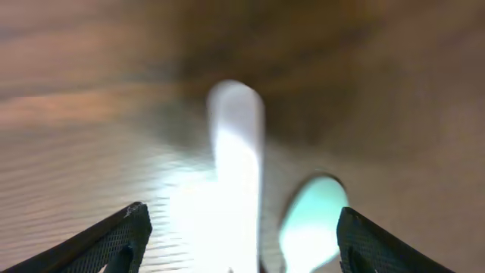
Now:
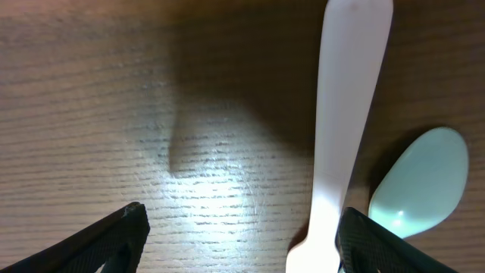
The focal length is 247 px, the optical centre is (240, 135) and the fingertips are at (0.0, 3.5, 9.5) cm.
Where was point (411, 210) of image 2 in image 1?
[313, 245]
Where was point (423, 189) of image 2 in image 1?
[318, 228]
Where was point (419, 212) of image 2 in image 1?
[319, 246]
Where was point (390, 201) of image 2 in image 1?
[295, 239]
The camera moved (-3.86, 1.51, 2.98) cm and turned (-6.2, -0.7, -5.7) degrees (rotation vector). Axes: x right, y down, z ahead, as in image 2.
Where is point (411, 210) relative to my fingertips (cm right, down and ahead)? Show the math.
Match in image 1: (313, 245)
Lens distortion: small
Without the rotation = (313, 245) rotated by (6.2, 0.7, 5.7) degrees = (304, 221)
Parallax in x = 304 - 411 = -107 px
Pixels from centre = 304 - 240 = 64 px
Depth = (focal length * move right - pixels from centre * move ahead) / parallax = (247 * (-3.86) - 64 * 2.98) / (-107) = (-953.42 - 190.72) / (-107) = -1144.14 / (-107) = 10.7 cm
Right of the camera = (x - centre x) * depth / focal length = (411 - 240) * 10.7 / 247 = 7.4 cm
Down from the camera = (y - centre y) * depth / focal length = (210 - 135) * 10.7 / 247 = 3.2 cm
From the fingertips = (right, down, depth) - fingertips = (7.4, 3.2, 10.7) - (0.0, 3.5, 9.5) = (7.4, -0.3, 1.2) cm
If I closed now, would that point be between the fingertips? no
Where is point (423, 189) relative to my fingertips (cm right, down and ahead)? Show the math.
Match in image 1: (318, 228)
Lens distortion: small
Without the rotation = (318, 228) rotated by (6.2, 0.7, 5.7) degrees = (310, 206)
Parallax in x = 310 - 423 = -113 px
Pixels from centre = 310 - 240 = 70 px
Depth = (focal length * move right - pixels from centre * move ahead) / parallax = (247 * (-3.86) - 70 * 2.98) / (-113) = (-953.42 - 208.6) / (-113) = -1162.02 / (-113) = 10.3 cm
Right of the camera = (x - centre x) * depth / focal length = (423 - 240) * 10.3 / 247 = 7.6 cm
Down from the camera = (y - centre y) * depth / focal length = (189 - 135) * 10.3 / 247 = 2.3 cm
From the fingertips = (right, down, depth) - fingertips = (7.6, 2.3, 10.3) - (0.0, 3.5, 9.5) = (7.6, -1.2, 0.8) cm
If I closed now, would that point be between the fingertips? no
